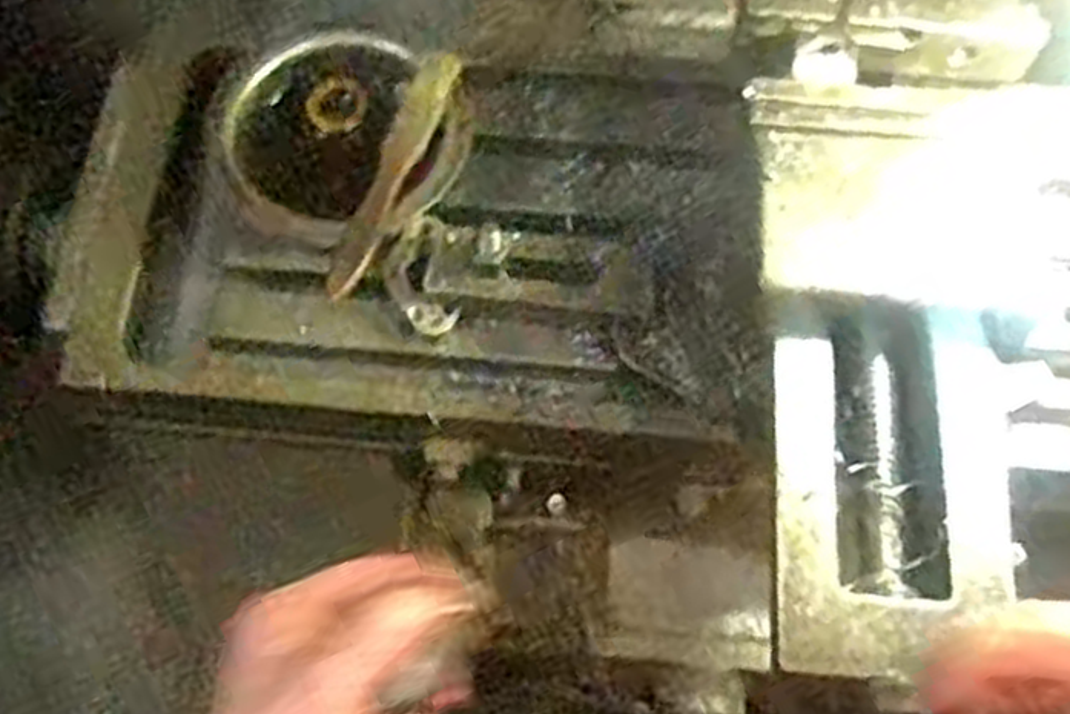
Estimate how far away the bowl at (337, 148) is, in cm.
62.7
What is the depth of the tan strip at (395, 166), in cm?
60.1
